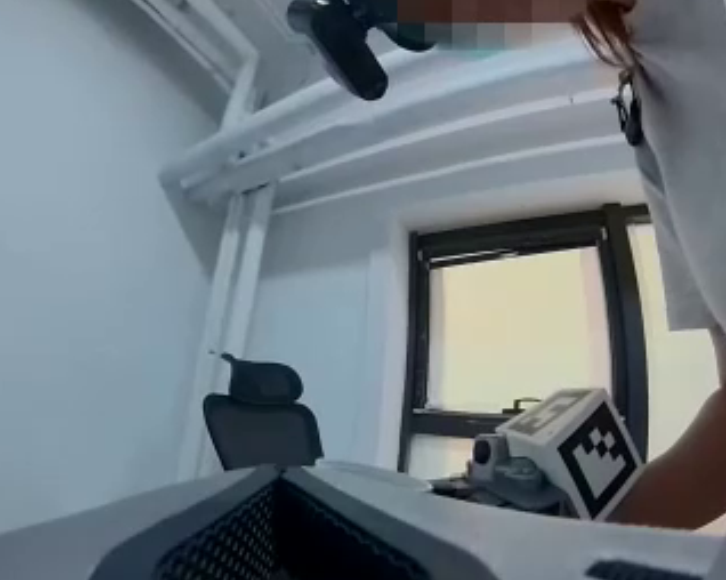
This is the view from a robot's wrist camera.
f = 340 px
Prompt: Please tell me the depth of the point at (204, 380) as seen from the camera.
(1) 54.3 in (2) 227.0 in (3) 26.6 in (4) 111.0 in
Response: (1) 54.3 in

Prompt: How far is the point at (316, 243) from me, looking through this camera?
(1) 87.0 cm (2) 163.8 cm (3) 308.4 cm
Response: (2) 163.8 cm

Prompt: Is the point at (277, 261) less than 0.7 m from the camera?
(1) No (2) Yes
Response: (1) No

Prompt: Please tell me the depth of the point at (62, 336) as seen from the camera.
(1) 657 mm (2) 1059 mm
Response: (2) 1059 mm

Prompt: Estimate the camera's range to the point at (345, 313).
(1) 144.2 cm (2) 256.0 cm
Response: (1) 144.2 cm

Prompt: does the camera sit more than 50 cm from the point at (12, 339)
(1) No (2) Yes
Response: (2) Yes

